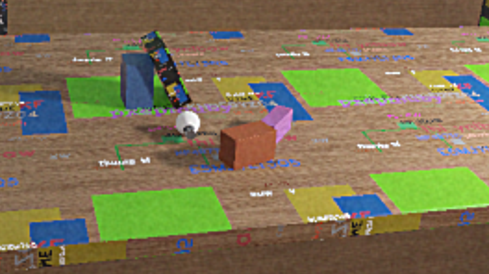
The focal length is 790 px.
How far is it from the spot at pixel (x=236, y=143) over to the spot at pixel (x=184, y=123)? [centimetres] 11.2
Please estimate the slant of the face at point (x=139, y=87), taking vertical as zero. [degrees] 0
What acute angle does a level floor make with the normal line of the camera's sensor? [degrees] 26
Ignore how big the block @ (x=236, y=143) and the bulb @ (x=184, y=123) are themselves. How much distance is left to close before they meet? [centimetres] 4.8
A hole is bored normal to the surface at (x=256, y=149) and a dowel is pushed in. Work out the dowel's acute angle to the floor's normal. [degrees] 90
